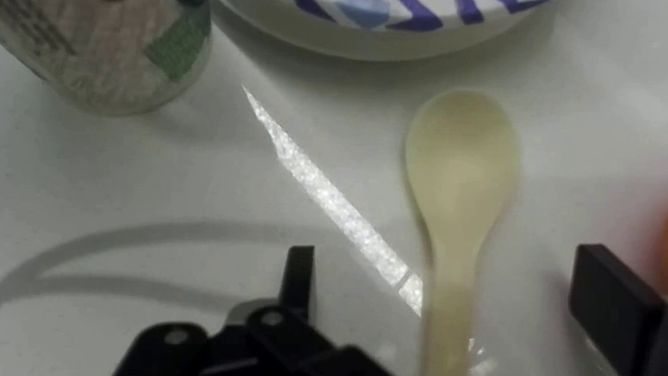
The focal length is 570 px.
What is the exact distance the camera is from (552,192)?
184 millimetres

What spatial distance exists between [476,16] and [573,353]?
0.338 ft

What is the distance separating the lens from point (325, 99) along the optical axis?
0.20m

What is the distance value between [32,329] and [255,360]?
0.296 ft

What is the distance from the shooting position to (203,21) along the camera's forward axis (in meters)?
0.18

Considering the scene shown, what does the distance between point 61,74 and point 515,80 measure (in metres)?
0.14

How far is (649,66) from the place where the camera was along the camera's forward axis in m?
0.20

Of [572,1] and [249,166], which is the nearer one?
[249,166]

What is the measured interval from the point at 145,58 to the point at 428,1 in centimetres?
8.3

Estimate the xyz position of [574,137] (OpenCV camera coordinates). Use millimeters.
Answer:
(81, -17, 192)

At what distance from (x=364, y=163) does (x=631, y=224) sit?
88mm

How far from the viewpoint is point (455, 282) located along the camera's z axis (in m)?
0.17

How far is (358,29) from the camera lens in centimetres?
16.9

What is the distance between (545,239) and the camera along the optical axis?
17.9 centimetres

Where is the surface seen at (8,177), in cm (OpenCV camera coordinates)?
(-10.3, -0.3, 18.2)

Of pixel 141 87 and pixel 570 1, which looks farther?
pixel 570 1

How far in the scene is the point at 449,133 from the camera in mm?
191

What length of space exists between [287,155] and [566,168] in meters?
0.09

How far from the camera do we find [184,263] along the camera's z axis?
0.17m

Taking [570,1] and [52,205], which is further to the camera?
[570,1]

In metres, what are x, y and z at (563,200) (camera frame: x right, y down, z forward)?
(0.075, 0.004, 0.184)
